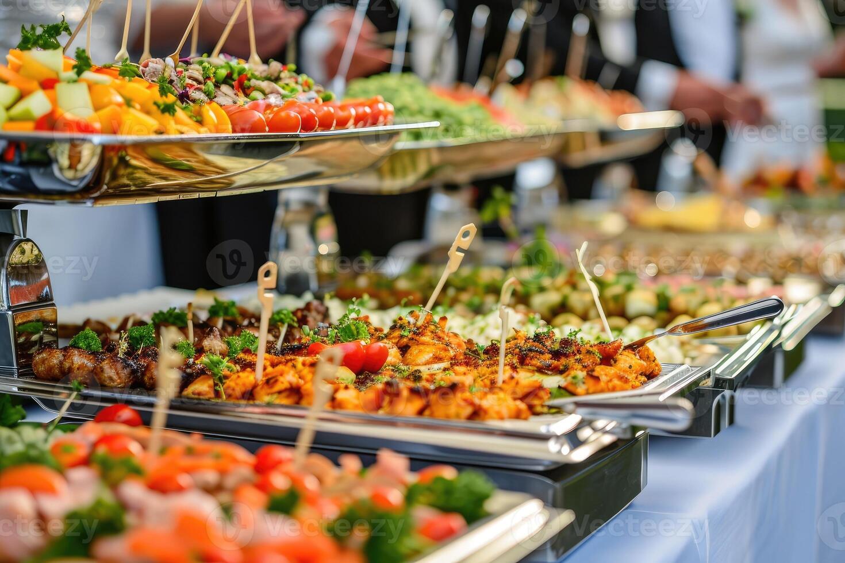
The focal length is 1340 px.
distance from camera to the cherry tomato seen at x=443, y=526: 71.0 centimetres.
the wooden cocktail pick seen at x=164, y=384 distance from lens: 76.4 centimetres.
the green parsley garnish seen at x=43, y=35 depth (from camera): 92.1 centimetres.
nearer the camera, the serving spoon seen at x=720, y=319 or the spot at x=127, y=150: The spot at x=127, y=150.
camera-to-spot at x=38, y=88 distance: 87.8 centimetres.
